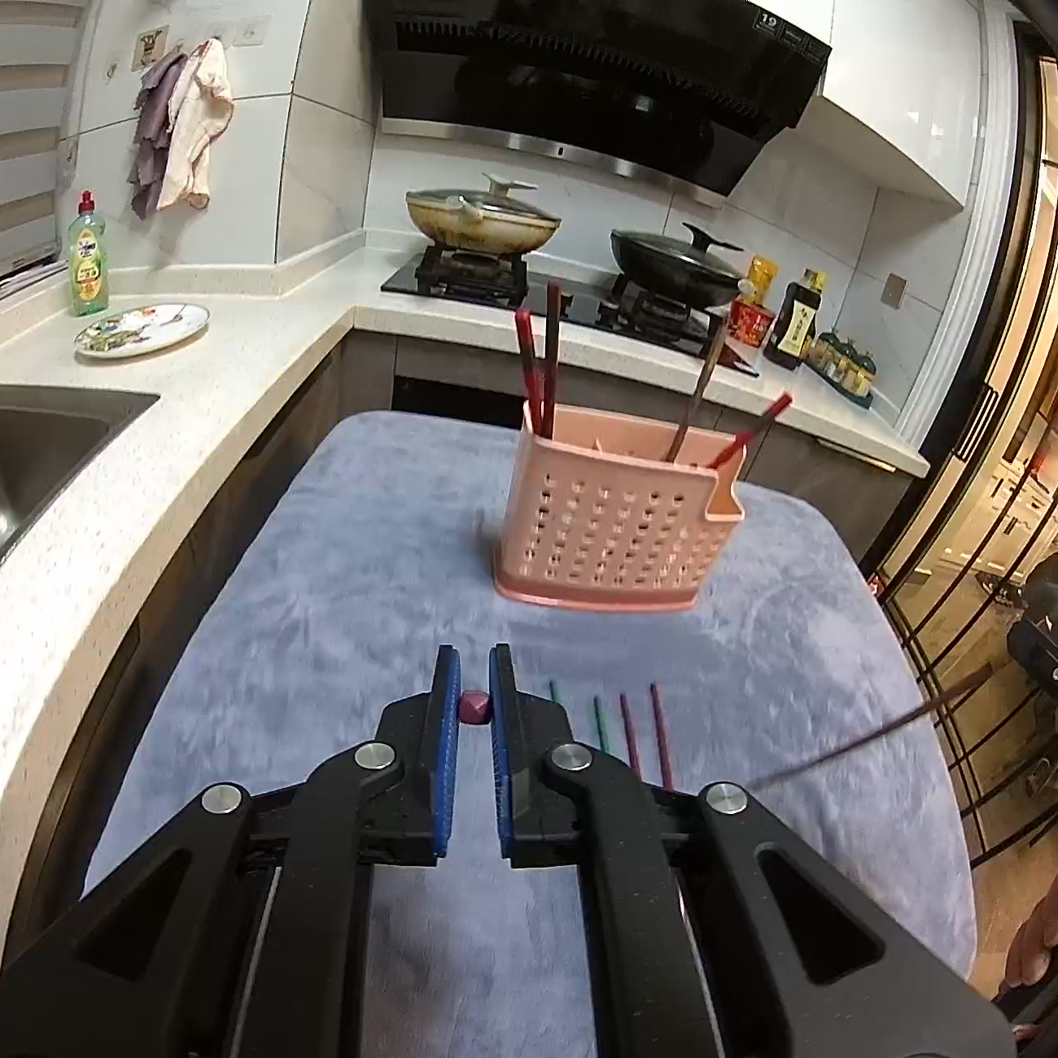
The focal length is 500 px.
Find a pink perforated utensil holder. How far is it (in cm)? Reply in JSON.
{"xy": [605, 526], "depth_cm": 34.8}
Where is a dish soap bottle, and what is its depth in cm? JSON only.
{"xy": [89, 284], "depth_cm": 58.2}
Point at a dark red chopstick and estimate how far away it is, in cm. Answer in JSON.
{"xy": [767, 417], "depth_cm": 29.1}
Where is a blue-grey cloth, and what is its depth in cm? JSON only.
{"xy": [365, 570], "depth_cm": 39.7}
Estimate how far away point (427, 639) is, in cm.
35.7
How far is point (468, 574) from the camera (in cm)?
41.3
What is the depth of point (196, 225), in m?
0.64
